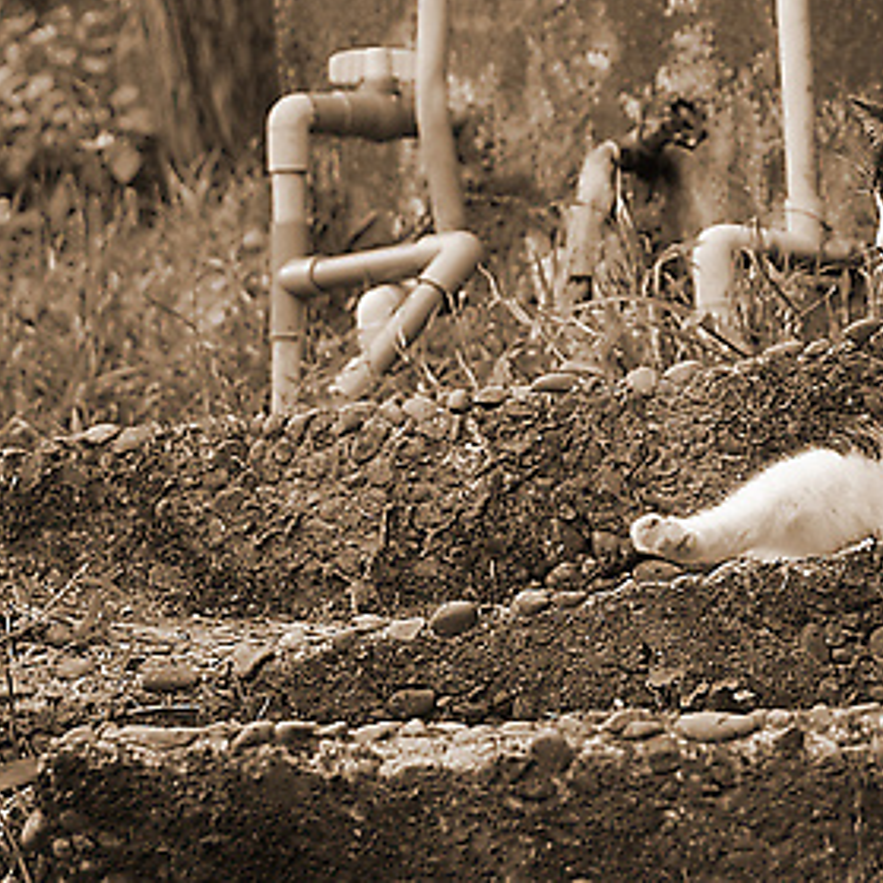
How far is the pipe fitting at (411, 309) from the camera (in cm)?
442.0
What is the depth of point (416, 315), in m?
4.370
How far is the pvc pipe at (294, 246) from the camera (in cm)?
447.0
